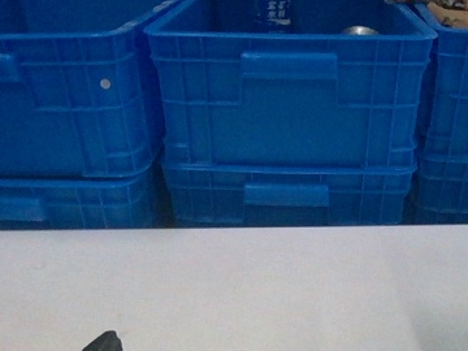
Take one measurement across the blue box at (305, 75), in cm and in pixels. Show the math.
Actual span: about 29.0 cm
Edge pixels: (159, 75), (421, 75)
Span in the image = 421 - 159 = 262 px
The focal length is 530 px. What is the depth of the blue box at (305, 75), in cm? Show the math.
Distance = focal length * actual span / span in the image = 530 * 29.0 / 262 = 58.7 cm
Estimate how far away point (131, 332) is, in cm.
46.4
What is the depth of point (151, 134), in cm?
62.3
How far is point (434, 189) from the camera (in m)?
0.692
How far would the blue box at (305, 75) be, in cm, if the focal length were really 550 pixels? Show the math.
Distance = focal length * actual span / span in the image = 550 * 29.0 / 262 = 60.9 cm
